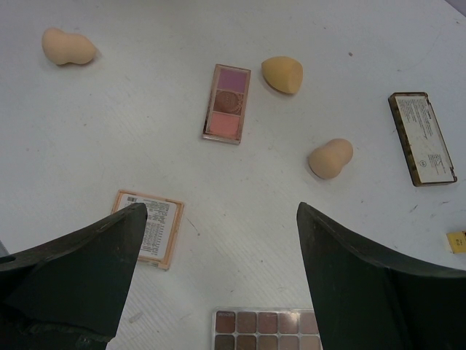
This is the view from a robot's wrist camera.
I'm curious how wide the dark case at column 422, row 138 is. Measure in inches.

roughly 2.2 in

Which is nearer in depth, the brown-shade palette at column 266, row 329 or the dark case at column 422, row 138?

the brown-shade palette

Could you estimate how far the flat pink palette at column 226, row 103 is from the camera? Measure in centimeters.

roughly 35.3 cm

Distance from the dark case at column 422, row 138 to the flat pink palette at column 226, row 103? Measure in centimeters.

roughly 25.3 cm

